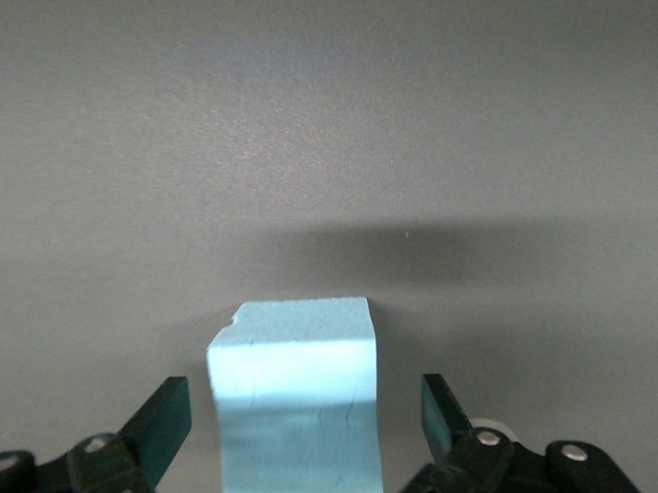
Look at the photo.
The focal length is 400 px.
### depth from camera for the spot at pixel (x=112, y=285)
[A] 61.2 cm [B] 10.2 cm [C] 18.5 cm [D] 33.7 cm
C

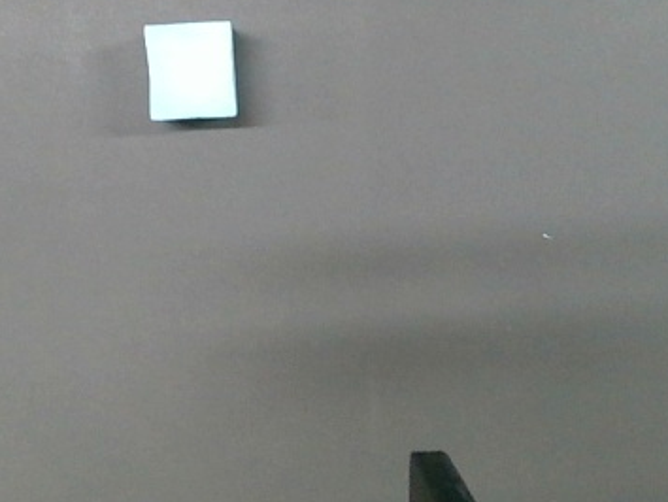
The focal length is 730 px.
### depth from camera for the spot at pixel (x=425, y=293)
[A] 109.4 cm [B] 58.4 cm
B

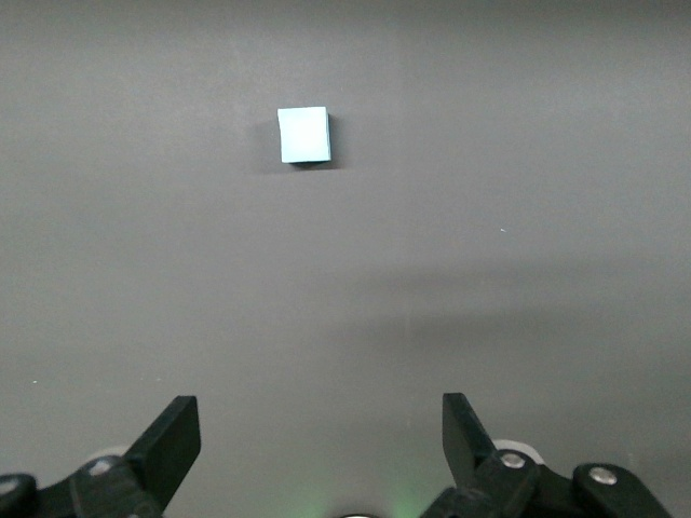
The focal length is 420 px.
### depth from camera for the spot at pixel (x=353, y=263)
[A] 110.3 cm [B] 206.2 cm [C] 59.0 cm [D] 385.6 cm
C

